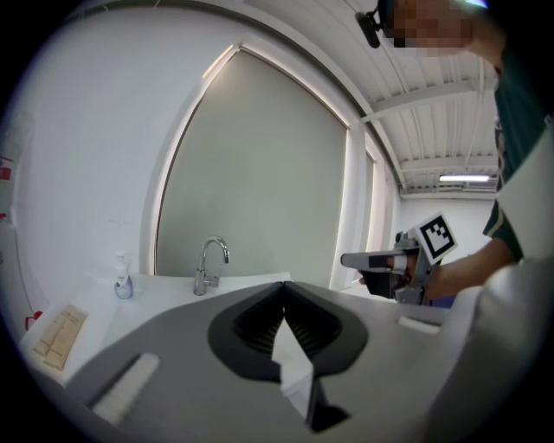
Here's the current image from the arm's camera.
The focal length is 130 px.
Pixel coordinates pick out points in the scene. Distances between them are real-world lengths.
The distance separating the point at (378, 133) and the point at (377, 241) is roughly 171 cm.
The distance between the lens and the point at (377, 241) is 184 cm.
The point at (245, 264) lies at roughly 74 cm from the camera.
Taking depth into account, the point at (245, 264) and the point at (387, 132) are 264 cm apart.
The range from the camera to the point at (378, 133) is 145 cm.
